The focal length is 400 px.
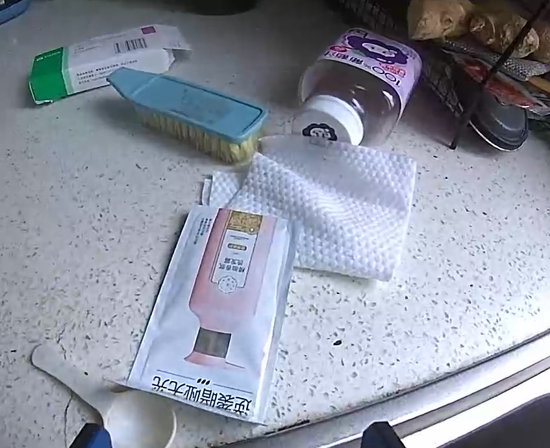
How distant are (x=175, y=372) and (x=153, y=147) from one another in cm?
14.6

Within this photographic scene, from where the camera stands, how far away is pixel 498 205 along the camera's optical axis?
0.248m

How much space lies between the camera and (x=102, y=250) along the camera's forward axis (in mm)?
194

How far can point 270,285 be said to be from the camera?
18.8cm

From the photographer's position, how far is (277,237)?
202mm

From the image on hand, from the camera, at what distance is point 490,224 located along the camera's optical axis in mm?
235

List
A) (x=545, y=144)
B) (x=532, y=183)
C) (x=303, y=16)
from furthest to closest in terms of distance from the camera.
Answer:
(x=303, y=16) → (x=545, y=144) → (x=532, y=183)

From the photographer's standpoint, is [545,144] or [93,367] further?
[545,144]

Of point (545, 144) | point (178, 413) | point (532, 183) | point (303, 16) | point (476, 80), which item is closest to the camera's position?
point (178, 413)

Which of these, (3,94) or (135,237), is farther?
(3,94)

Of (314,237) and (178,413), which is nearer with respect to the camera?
(178,413)

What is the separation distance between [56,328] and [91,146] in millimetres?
129

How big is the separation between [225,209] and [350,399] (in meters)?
0.115

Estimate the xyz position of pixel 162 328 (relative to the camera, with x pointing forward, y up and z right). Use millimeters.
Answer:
(170, -46, -51)

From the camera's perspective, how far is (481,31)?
9.61 inches

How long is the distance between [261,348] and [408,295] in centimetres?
8.2

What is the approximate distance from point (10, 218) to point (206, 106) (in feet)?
0.450

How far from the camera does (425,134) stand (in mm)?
281

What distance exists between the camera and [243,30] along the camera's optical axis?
0.356m

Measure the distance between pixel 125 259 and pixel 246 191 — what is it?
74 millimetres

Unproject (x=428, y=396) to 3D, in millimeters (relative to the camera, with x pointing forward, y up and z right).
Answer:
(162, -76, 74)

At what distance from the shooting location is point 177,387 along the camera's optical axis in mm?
156

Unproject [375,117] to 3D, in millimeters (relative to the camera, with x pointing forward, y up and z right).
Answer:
(226, 65, 60)
